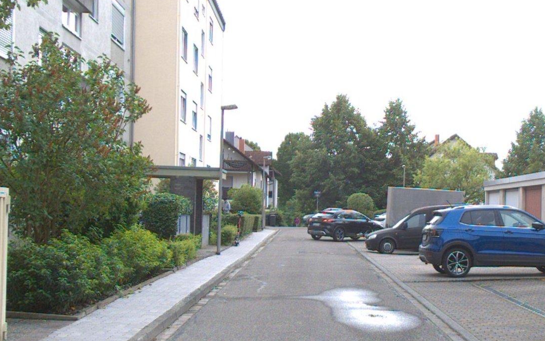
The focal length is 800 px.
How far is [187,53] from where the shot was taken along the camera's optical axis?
129 ft

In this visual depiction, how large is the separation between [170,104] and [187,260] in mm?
16806

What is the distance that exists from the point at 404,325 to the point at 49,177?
6.59 meters

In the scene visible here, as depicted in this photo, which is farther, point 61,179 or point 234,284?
point 234,284

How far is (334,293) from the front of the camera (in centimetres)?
1475

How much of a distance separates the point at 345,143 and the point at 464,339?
60.6 m

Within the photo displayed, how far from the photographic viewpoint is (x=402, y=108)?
238 feet

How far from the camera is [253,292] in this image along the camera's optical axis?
1492 cm

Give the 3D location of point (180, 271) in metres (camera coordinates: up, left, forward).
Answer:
(-2.15, 2.06, 18.09)

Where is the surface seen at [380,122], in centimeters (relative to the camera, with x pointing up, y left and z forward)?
(421, -987, 7329)

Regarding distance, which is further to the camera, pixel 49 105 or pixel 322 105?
pixel 322 105

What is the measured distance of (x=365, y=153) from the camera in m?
71.0

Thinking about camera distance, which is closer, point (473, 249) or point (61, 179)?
point (61, 179)

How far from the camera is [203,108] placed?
151ft

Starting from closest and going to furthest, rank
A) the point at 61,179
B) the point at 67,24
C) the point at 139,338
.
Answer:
the point at 139,338 → the point at 61,179 → the point at 67,24

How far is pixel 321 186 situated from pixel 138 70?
3651 centimetres

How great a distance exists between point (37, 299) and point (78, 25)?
19242 mm

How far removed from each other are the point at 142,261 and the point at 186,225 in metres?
10.5

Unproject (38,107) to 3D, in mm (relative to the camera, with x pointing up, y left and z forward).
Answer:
(835, 3284, 11563)

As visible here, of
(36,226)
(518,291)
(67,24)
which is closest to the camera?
(36,226)

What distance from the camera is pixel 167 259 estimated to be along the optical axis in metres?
16.4

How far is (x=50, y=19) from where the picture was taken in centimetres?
2488

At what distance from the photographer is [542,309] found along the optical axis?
41.3 feet
